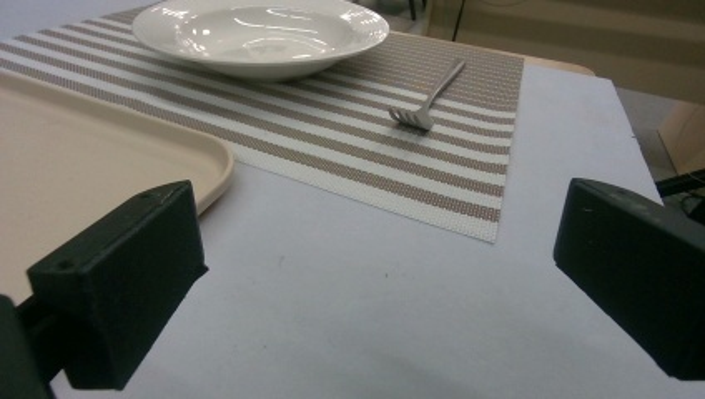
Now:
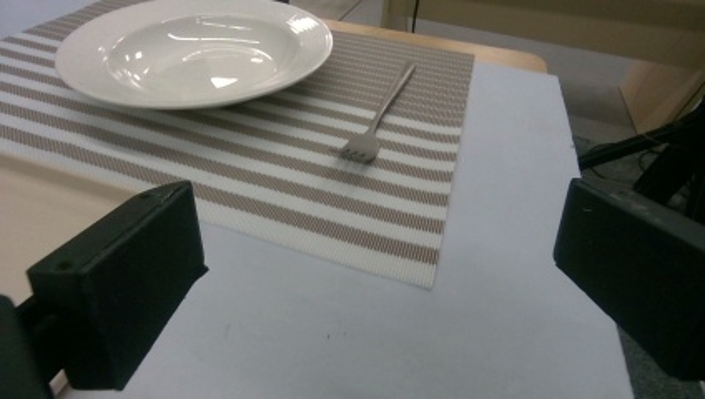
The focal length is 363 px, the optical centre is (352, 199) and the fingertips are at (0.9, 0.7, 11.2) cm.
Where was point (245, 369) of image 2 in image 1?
[299, 297]
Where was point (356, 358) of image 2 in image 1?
[417, 297]
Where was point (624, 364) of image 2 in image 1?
out of view
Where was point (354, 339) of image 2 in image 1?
[414, 281]
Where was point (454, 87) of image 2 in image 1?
[506, 81]
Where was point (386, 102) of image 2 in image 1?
[437, 88]
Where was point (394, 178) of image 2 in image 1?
[449, 148]
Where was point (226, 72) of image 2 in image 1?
[284, 53]
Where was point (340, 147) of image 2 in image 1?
[393, 120]
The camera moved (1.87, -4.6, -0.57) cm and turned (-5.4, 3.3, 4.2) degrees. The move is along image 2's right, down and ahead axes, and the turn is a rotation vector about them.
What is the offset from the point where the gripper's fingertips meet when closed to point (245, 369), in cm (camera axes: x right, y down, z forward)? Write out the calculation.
Same point in image 1: (299, 297)
Lens distortion: small
Corrected for the turn = (299, 297) rotated by (5.4, -3.3, -4.2) degrees = (285, 266)
Shift in y = 266 - 369 = -103 px
Pixels from centre = 266 - 199 = 67 px
Depth = (focal length * move down - pixels from centre * move ahead) / shift = (363 * (-4.6) - 67 * (-0.57)) / (-103) = (-1669.8 - (-38.19)) / (-103) = -1631.61 / (-103) = 15.8 cm
Right of the camera = (x - centre x) * depth / focal length = (245 - 352) * 15.8 / 363 = -4.7 cm
Down from the camera = (y - centre y) * depth / focal length = (369 - 199) * 15.8 / 363 = 7.4 cm
Offset = (right, down, depth) - fingertips = (-4.7, 7.4, 15.8) - (0.9, 0.7, 11.2) = (-5.6, 6.7, 4.6) cm
Between the fingers? no
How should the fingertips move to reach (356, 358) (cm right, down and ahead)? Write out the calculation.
Same point in image 1: (417, 297)
Lens distortion: small
Corrected for the turn = (417, 297) rotated by (5.4, -3.3, -4.2) degrees = (400, 256)
Shift in y = 256 - 358 = -102 px
Pixels from centre = 256 - 199 = 57 px
Depth = (focal length * move down - pixels from centre * move ahead) / shift = (363 * (-4.6) - 57 * (-0.57)) / (-102) = (-1669.8 - (-32.49)) / (-102) = -1637.31 / (-102) = 16.1 cm
Right of the camera = (x - centre x) * depth / focal length = (356 - 352) * 16.1 / 363 = 0.2 cm
Down from the camera = (y - centre y) * depth / focal length = (358 - 199) * 16.1 / 363 = 7.1 cm
Offset = (right, down, depth) - fingertips = (0.2, 7.1, 16.1) - (0.9, 0.7, 11.2) = (-0.7, 6.4, 4.9) cm
Between the fingers? no
